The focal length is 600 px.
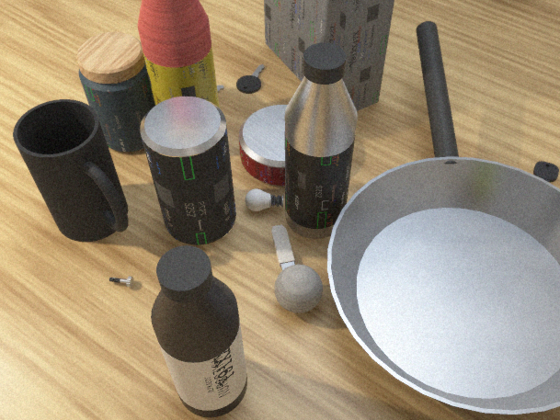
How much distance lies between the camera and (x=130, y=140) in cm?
59.8

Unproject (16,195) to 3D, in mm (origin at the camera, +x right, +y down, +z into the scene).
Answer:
(-251, -14, 584)

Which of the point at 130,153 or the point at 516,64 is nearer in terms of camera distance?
the point at 130,153

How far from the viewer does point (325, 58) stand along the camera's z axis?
42.3 cm

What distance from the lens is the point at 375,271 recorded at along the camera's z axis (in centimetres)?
52.1

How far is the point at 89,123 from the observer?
51.4 centimetres

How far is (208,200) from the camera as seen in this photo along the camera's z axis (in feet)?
1.631

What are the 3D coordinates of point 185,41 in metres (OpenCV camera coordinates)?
(-0.077, -0.138, 0.503)

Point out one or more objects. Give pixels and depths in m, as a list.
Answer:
- bottle [200,333]: 0.353 m
- ball [298,289]: 0.473 m
- jar [116,86]: 0.550 m
- mug [73,168]: 0.477 m

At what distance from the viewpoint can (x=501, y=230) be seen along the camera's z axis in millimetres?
547

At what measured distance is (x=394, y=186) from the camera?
544 mm

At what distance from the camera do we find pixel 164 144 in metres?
0.453

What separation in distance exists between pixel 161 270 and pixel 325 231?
0.233 meters

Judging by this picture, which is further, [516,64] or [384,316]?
[516,64]

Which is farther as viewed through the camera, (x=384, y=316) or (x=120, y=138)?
(x=120, y=138)

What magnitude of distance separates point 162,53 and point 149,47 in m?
0.012

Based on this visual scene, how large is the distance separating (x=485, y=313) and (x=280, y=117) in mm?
267

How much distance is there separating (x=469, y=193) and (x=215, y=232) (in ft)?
0.777
